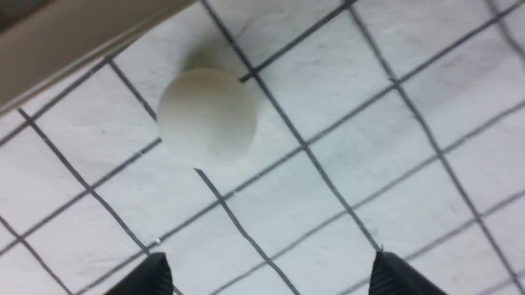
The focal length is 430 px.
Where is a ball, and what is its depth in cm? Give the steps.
Position in the image: (207, 108)
Edge pixels: (194, 167), (218, 70)
Apparent span = sqrt((218 - 194)^2 + (167 - 70)^2) = 100 px
True span: about 4.0 cm
Distance from the camera = focal length * true span / apparent span = 430 * 4.0 / 100 = 17.2 cm
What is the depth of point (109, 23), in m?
0.18
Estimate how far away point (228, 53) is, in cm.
18.5
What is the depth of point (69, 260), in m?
0.22
